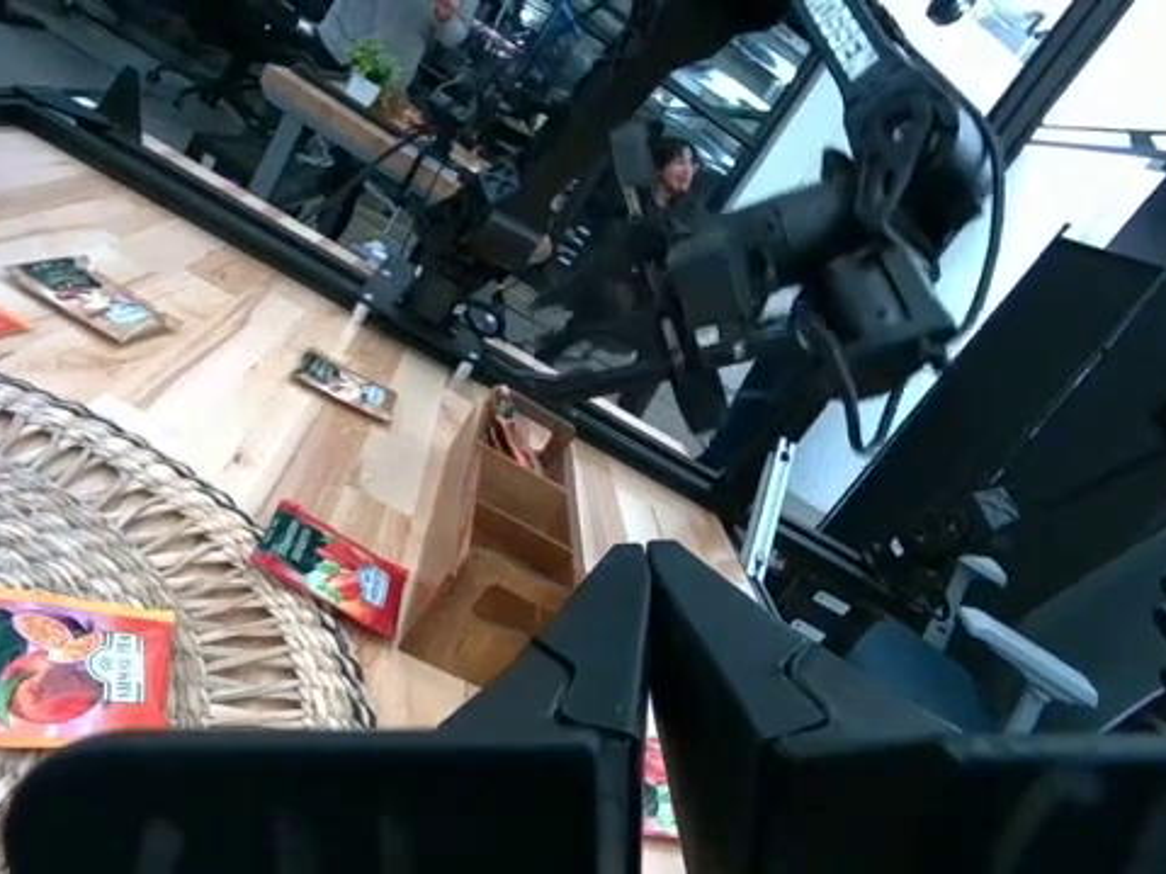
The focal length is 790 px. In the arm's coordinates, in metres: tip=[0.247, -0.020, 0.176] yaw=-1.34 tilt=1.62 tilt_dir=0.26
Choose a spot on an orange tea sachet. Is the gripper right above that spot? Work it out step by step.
Orange tea sachet: at (30, 668)
Where the gripper would land: below the image
Offset right in the image ≈ -0.108 m
Offset up in the image ≈ 0.115 m
Image right, in the arm's axes = (cos(yaw), sin(yaw)) = (cos(-1.34), sin(-1.34)) = (0.229, -0.973)
Image up, in the arm's axes = (-sin(yaw), cos(yaw)) = (0.973, 0.229)
Move = offset right * image right + offset up * image up = -0.108 * (0.229, -0.973) + 0.115 * (0.973, 0.229) = (0.087, 0.131) m
Goal = tip + move = (0.247, -0.020) + (0.087, 0.131) = (0.334, 0.111) m
Length of the move = sqrt(0.087^2 + 0.131^2) = 0.157 m
Lined up (within 0.02 m)? 0.157 >= 0.02, so no
